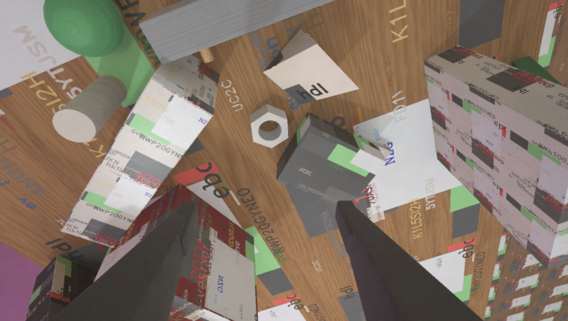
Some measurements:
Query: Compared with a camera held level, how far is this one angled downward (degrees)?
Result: 54
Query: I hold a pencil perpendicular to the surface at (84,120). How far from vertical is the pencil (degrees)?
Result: 1
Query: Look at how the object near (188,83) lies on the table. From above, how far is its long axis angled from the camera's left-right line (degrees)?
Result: 50
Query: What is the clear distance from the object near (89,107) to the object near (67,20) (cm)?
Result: 2
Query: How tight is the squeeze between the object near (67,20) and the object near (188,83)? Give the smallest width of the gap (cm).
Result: 3
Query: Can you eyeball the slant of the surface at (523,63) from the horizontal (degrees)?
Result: 90
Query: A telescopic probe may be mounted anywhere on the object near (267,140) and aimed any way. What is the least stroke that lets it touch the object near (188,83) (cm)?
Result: 4
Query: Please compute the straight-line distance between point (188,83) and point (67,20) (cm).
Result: 7
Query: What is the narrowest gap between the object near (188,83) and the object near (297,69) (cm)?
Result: 4
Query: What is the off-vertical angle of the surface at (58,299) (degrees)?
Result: 36
